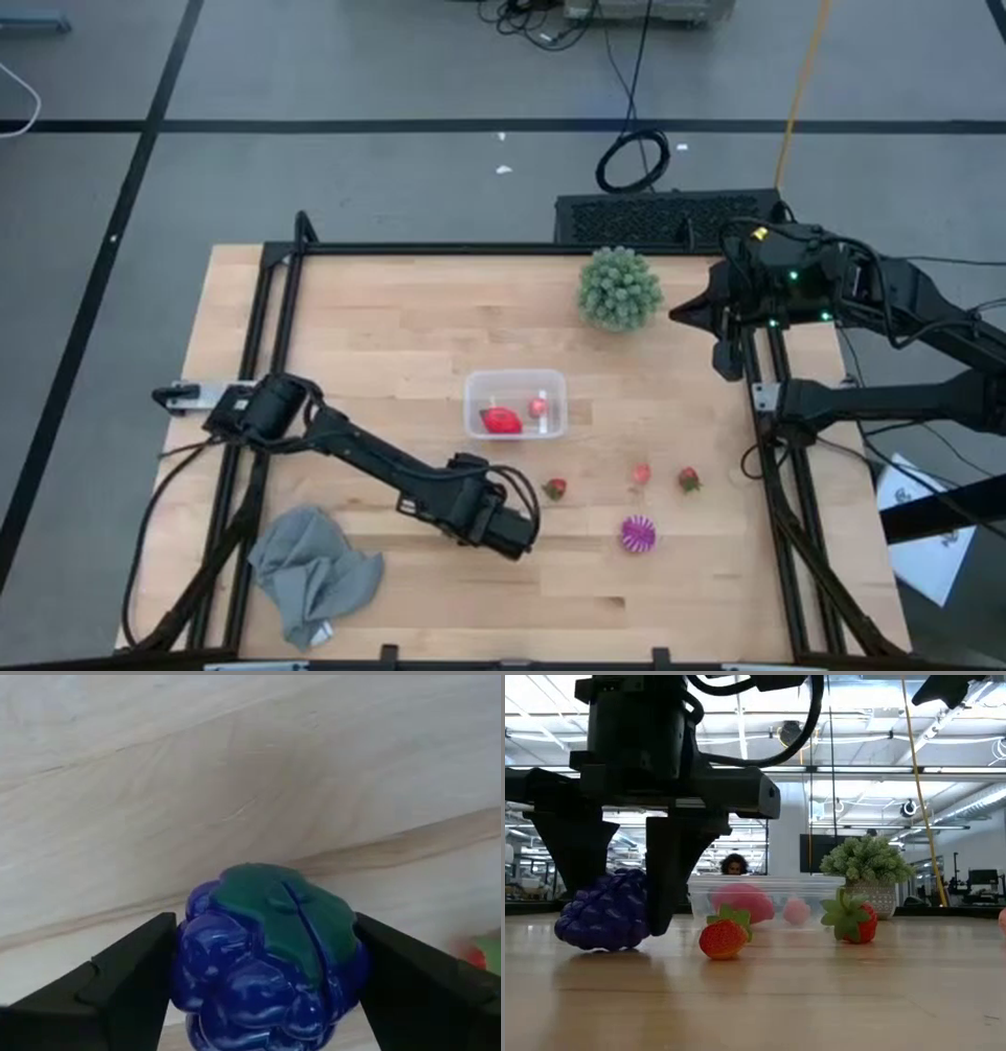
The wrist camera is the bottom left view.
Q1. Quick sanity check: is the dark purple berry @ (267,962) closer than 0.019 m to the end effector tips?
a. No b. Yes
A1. a

